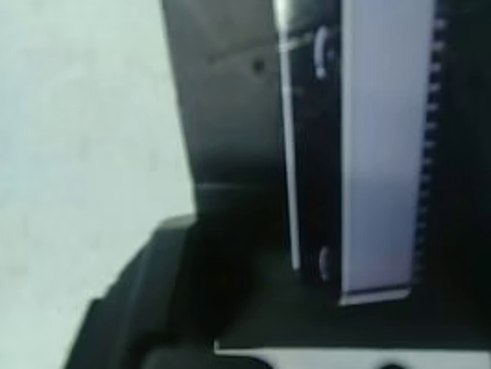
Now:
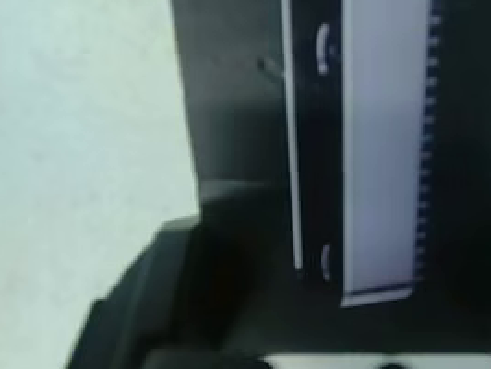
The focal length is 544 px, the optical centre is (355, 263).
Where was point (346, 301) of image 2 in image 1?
moved
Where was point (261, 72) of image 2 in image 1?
moved
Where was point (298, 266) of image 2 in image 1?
moved
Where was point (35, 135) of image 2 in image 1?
out of view
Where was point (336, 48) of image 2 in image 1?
moved
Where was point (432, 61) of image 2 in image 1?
moved
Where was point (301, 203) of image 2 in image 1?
moved
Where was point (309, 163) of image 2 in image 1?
moved
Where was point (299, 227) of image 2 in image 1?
moved
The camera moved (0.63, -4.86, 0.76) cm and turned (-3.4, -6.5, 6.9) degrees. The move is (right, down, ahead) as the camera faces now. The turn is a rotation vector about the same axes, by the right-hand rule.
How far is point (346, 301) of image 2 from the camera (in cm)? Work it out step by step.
In image 1: it moved, so can't triangulate
Estimated depth ≈ 10.5 cm
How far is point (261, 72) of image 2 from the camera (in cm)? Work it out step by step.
In image 1: it moved, so can't triangulate
Estimated depth ≈ 8.8 cm
